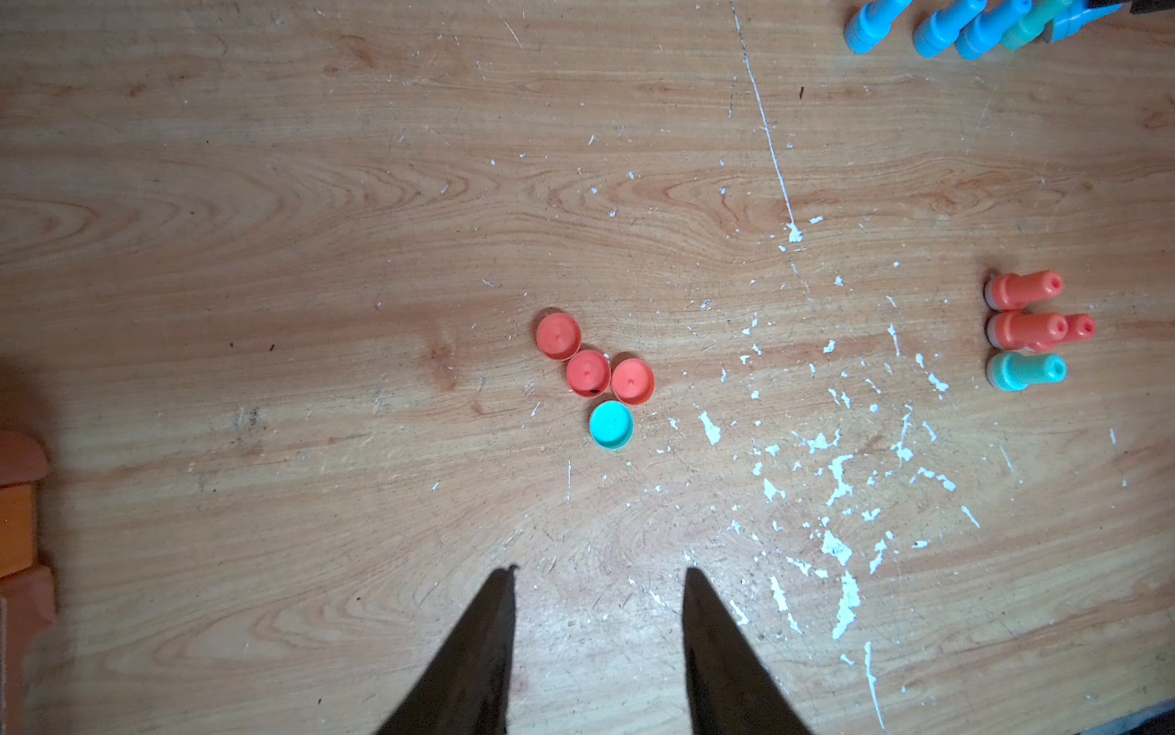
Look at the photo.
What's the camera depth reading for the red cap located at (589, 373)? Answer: 24.6 cm
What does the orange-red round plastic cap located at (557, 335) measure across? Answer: 2.7 cm
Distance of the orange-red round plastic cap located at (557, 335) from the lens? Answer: 24.5 cm
